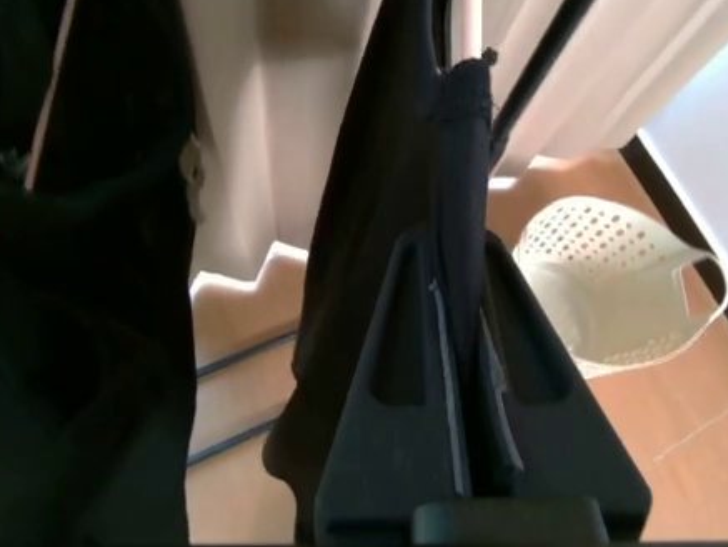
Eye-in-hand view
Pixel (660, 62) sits 114.0 cm from the camera.
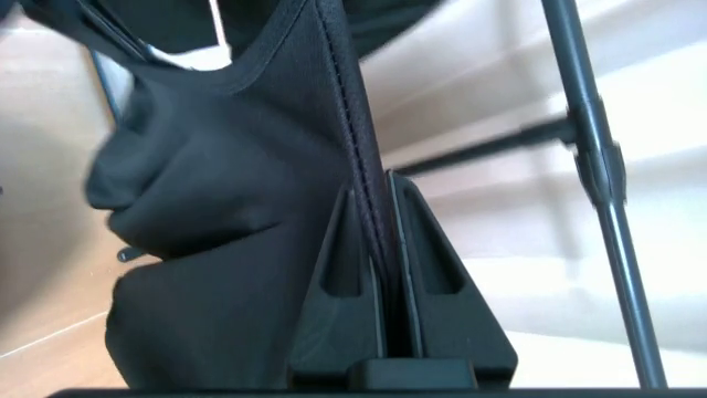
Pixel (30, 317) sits 88.7 cm from the camera.
